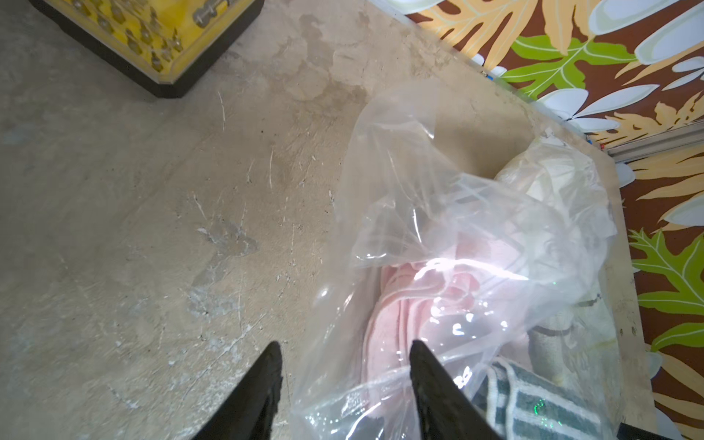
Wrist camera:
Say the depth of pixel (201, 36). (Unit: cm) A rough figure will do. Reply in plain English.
The camera is separated from pixel (201, 36) by 15 cm.

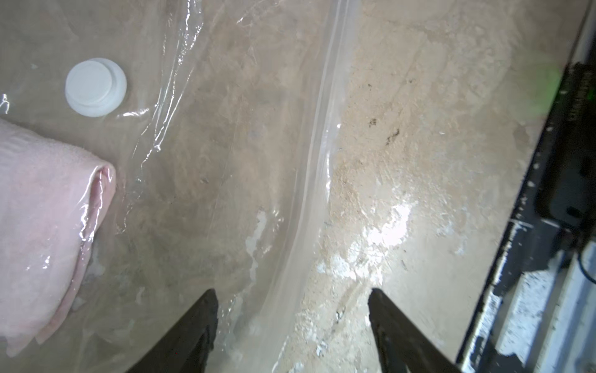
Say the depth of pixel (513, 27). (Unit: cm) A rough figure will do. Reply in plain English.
The camera is separated from pixel (513, 27) by 19 cm.

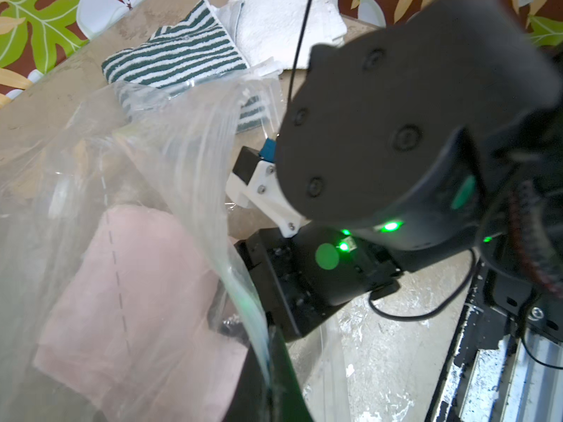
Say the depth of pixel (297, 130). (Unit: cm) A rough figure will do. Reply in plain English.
The camera is separated from pixel (297, 130) by 8 cm.

